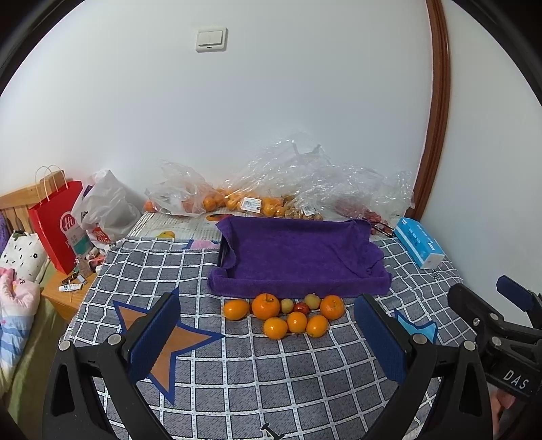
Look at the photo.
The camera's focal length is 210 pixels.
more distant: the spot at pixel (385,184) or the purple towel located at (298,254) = The spot at pixel (385,184)
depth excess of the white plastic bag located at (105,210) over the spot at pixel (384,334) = 41.3 centimeters
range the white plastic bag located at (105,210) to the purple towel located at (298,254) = 57.0 centimeters
